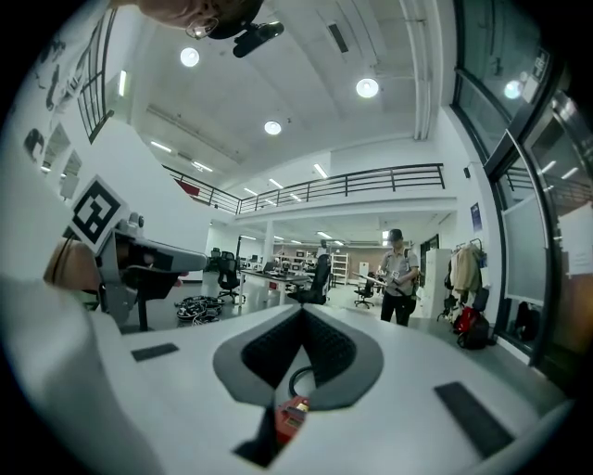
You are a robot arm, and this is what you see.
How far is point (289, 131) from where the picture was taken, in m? ~4.728 meters.
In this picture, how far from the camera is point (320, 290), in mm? ~2112 millimeters.
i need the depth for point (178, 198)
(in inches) ~117.6 inches.
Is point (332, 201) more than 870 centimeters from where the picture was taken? No.
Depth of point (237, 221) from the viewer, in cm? ~634.0 centimeters.
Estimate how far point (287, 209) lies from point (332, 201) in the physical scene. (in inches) ~62.1 inches.
